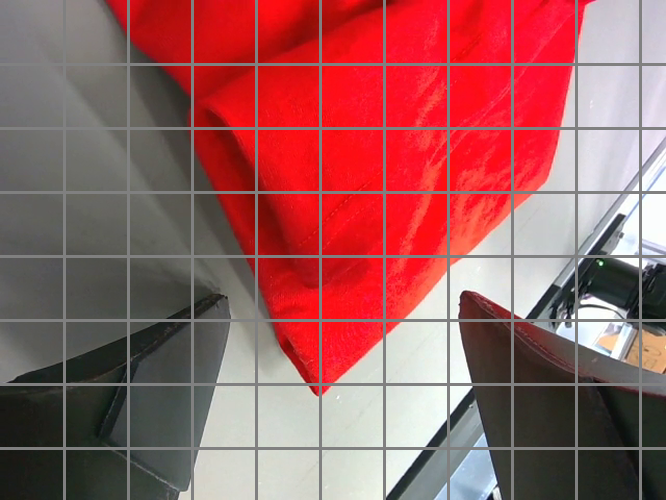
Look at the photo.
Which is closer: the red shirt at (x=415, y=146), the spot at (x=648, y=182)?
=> The red shirt at (x=415, y=146) is closer to the camera.
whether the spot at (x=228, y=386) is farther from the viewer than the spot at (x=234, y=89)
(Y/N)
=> Y
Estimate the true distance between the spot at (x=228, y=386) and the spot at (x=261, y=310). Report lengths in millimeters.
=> It comes to 37 mm.
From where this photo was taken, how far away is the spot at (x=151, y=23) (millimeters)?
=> Roughly 92 mm from the viewpoint.
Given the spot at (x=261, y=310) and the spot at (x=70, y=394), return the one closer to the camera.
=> That's the spot at (x=70, y=394).
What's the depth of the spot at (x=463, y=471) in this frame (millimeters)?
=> Depth: 579 mm.
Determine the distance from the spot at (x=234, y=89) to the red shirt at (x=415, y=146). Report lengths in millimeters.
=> It comes to 67 mm.
